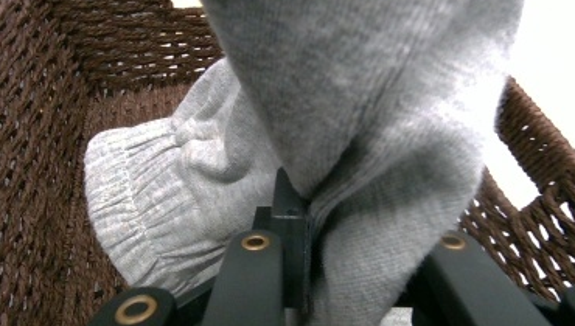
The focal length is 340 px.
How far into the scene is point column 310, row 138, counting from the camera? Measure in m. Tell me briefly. The depth of point column 310, row 138 is 0.075 m.
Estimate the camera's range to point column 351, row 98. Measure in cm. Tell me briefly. Point column 351, row 98 sits 6.6 cm from the camera.
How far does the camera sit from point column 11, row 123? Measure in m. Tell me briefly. The estimated depth of point column 11, row 123 from the camera is 0.183 m.
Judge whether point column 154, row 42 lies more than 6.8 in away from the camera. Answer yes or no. Yes
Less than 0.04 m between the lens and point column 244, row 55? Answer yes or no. No
